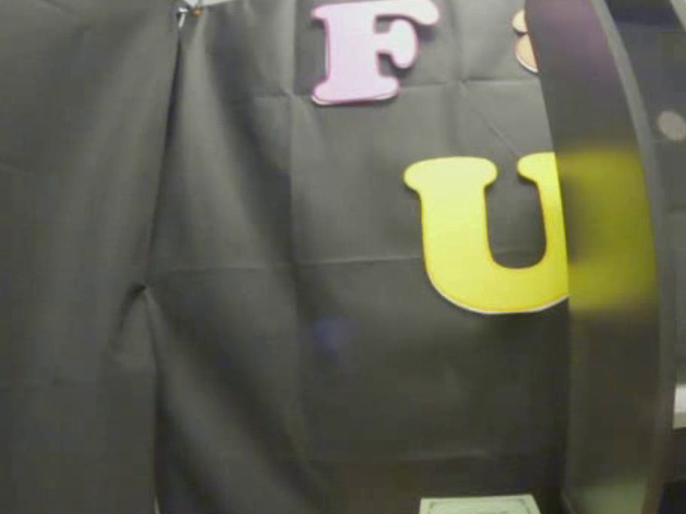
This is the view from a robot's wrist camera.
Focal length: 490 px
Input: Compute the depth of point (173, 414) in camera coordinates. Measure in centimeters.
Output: 92.2
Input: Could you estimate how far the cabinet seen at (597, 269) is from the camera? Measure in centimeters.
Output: 49.7
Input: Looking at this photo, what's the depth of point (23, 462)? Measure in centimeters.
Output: 57.1
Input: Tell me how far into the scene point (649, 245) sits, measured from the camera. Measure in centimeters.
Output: 34.2
